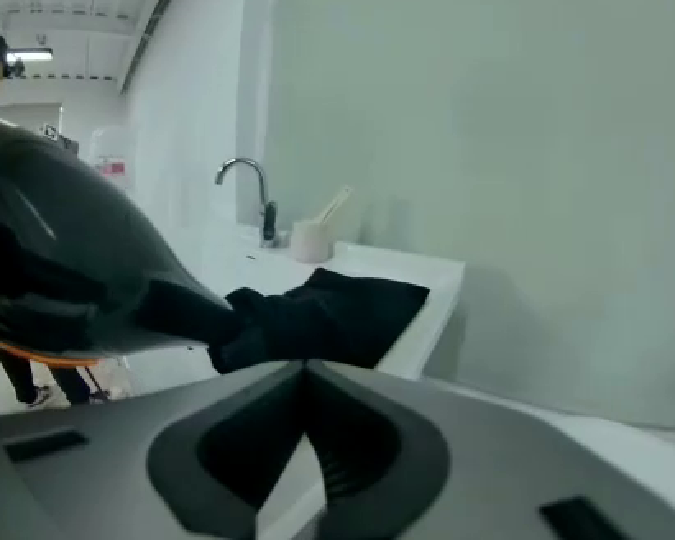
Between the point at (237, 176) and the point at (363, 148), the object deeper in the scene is the point at (237, 176).
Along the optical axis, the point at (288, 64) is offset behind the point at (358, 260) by 15.4 cm.
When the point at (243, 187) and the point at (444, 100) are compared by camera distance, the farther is the point at (243, 187).
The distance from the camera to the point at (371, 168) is 66.2 cm.
